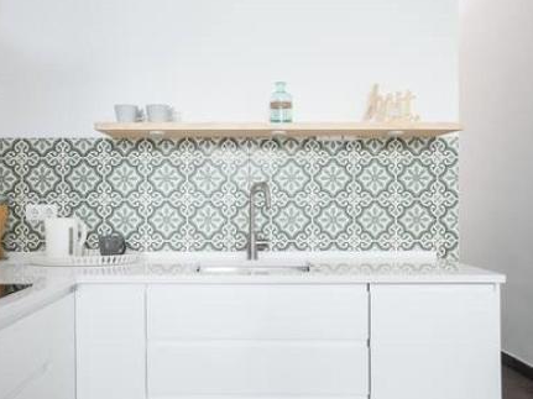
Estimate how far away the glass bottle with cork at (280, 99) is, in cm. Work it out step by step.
Opposite edges: (281, 81), (280, 123)
True size ≈ 17.4 cm
Apparent size = sqrt((281 - 280)^2 + (123 - 81)^2) = 42 px
Focal length ≈ 560 px
Depth = focal length * true size / apparent size = 560 * 17.4 / 42 = 232.0 cm
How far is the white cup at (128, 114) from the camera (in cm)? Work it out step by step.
Opposite edges: (114, 113), (142, 113)
True size ≈ 11.4 cm
Apparent size = 142 - 114 = 28 px
Depth = focal length * true size / apparent size = 560 * 11.4 / 28 = 228.0 cm
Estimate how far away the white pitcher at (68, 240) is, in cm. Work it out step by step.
Opposite edges: (44, 234), (87, 234)
True size ≈ 18.0 cm
Apparent size = 87 - 44 = 43 px
Depth = focal length * true size / apparent size = 560 * 18.0 / 43 = 234.4 cm
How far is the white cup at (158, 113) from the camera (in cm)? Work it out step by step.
Opposite edges: (145, 113), (174, 113)
True size ≈ 11.8 cm
Apparent size = 174 - 145 = 29 px
Depth = focal length * true size / apparent size = 560 * 11.8 / 29 = 227.9 cm
